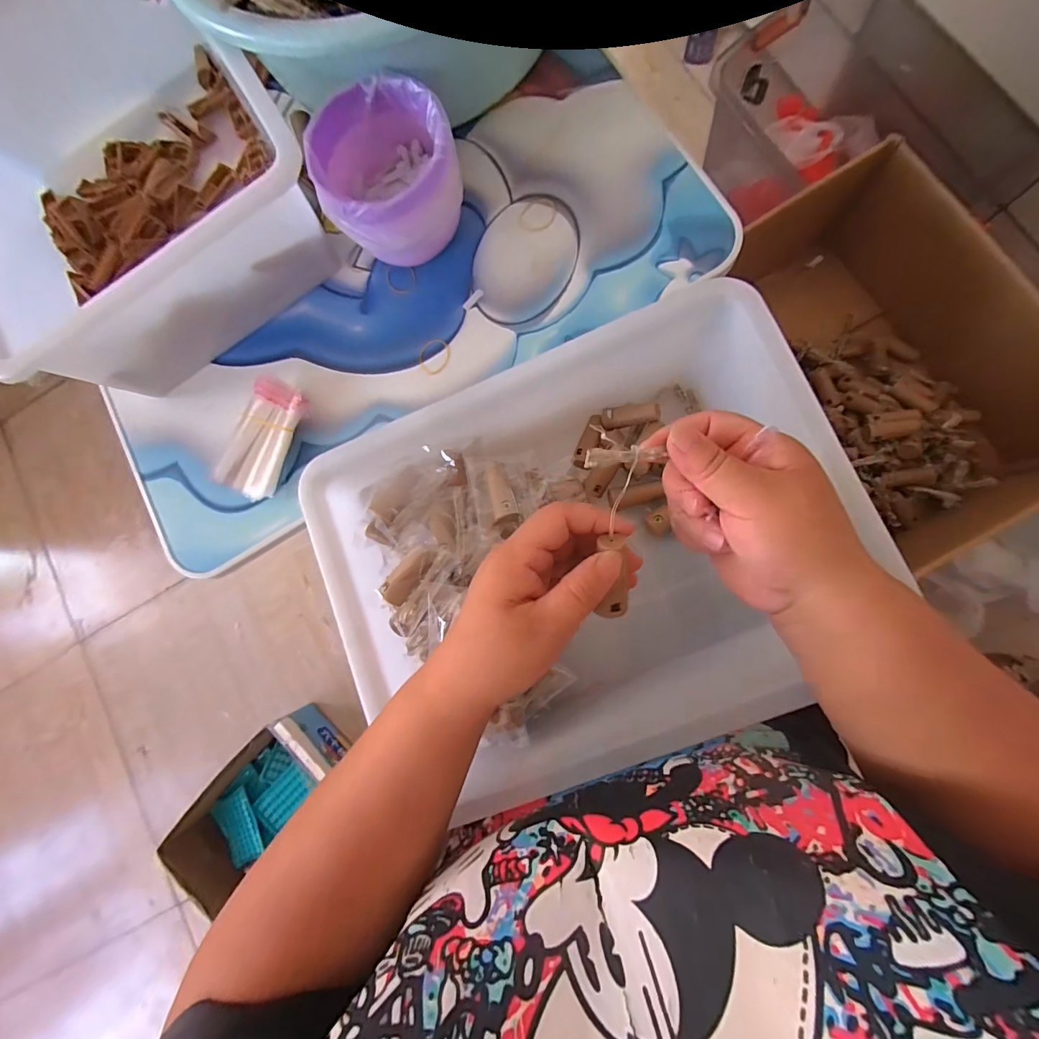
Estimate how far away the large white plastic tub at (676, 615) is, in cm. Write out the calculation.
Edges: (353, 682), (848, 456)
Actual size ≈ 44.3 cm
Apparent size = √((848 − 353)² + (682 − 456)²) = 544 px
Focal length ≈ 450 px
Depth = focal length × actual size ÷ apparent size = 450 × 44.3 ÷ 544 = 36.6 cm
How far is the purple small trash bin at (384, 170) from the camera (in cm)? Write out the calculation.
Edges: (385, 76), (385, 264)
Actual size ≈ 16.0 cm
Apparent size = 264 − 76 = 188 px
Depth = focal length × actual size ÷ apparent size = 450 × 16.0 ÷ 188 = 38.3 cm
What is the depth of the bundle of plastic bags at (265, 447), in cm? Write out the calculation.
Edges: (289, 386), (238, 492)
Actual size ≈ 10.7 cm
Apparent size = √((289 − 238)² + (492 − 386)²) = 118 px
Depth = focal length × actual size ÷ apparent size = 450 × 10.7 ÷ 118 = 40.8 cm
